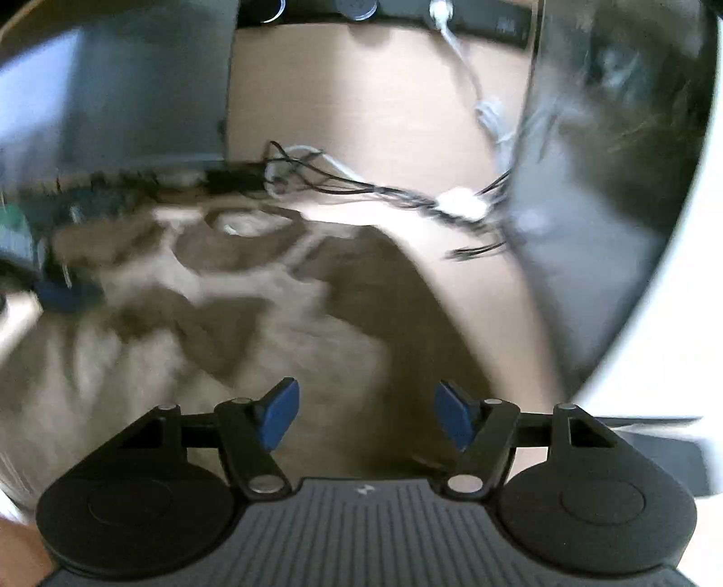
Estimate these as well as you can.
### Of the point at (x=386, y=188) and the point at (x=455, y=263), which lies nearer to the camera? Use a full sentence.
Of the point at (x=386, y=188) and the point at (x=455, y=263), the camera is closer to the point at (x=455, y=263).

### Taking depth into account, what's the distance between the point at (x=323, y=341) and the point at (x=558, y=369)? No need to be exact. Use a full sentence.
As the crow flies, the point at (x=323, y=341) to the point at (x=558, y=369) is 0.19 meters.

### Depth of the point at (x=176, y=438) from the viewer? No need to be exact. Use a full sentence.
The point at (x=176, y=438) sits 0.07 meters from the camera.

### What's the range from the camera to the point at (x=459, y=36)? No need to be exact. Use a full sentence.
From the lens, the point at (x=459, y=36) is about 0.35 meters away.

### farther from camera: the point at (x=558, y=369) or the point at (x=437, y=98)? Use a full sentence.
In this photo, of the point at (x=558, y=369) and the point at (x=437, y=98), the more distant one is the point at (x=437, y=98).

### What's the camera's distance to the point at (x=323, y=341)? No need to be exact. Use a full sentence.
In camera coordinates, the point at (x=323, y=341) has a depth of 0.27 meters.

### Give an estimate of the distance between the point at (x=176, y=438) and the point at (x=455, y=263). No need to be exact. Use a full sentence.
A straight line from the point at (x=176, y=438) to the point at (x=455, y=263) would be 0.37 meters long.

